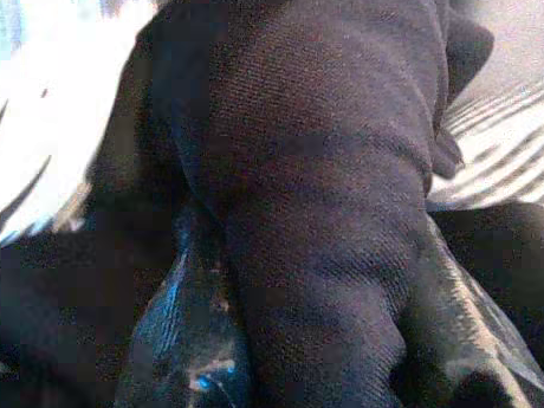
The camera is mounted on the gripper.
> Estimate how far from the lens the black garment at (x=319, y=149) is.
0.061 meters
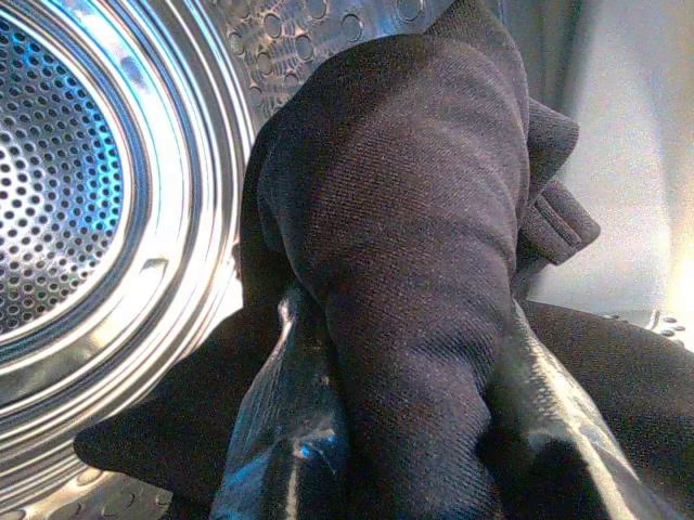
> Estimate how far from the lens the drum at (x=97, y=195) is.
0.485 meters
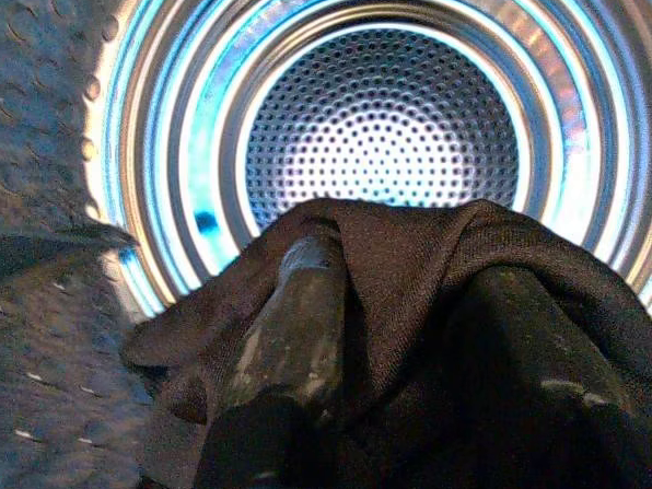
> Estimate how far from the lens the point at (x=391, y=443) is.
0.080 meters
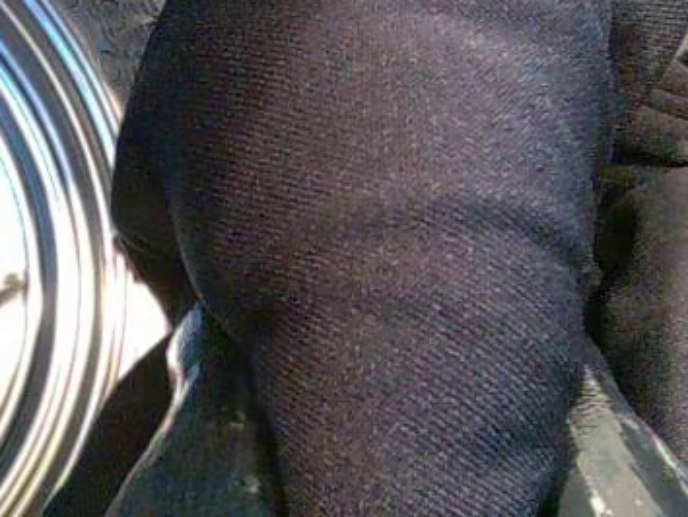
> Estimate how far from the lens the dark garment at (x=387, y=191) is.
0.065 meters
